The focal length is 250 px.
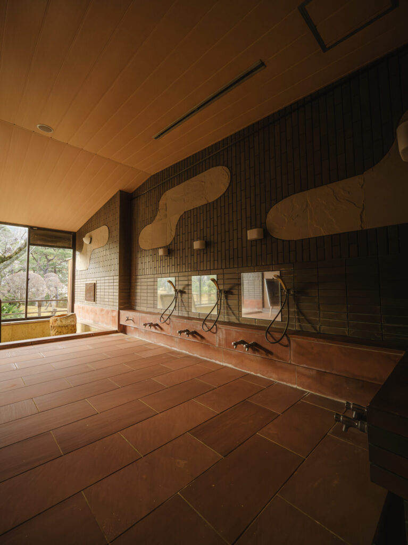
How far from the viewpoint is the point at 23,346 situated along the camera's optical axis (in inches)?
141

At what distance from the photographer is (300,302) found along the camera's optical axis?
2453 mm

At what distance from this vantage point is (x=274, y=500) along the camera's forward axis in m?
1.07

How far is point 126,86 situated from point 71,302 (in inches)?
224

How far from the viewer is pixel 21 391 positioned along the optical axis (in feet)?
6.96

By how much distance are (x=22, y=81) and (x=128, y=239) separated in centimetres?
287

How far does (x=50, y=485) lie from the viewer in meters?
1.15

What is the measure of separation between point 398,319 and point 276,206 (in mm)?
1500

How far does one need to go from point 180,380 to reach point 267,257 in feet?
5.07

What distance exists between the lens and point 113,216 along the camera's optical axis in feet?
17.1

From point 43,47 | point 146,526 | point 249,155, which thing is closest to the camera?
point 146,526

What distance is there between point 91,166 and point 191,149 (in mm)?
1795

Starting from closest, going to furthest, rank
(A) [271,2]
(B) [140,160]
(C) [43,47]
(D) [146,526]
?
(D) [146,526] < (A) [271,2] < (C) [43,47] < (B) [140,160]

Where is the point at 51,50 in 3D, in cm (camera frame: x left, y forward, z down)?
(134, 219, -196)

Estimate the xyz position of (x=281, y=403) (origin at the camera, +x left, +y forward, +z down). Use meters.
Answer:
(-0.60, 1.94, 1.02)

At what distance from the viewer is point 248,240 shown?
9.56ft

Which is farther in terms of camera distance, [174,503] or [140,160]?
[140,160]

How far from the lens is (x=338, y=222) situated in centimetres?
223

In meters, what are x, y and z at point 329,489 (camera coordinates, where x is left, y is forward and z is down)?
(-0.57, 1.13, 0.98)

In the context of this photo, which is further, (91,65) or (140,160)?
(140,160)

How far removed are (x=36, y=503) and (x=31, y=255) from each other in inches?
255

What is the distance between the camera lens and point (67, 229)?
6.61 metres

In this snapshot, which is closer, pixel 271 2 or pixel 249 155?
pixel 271 2
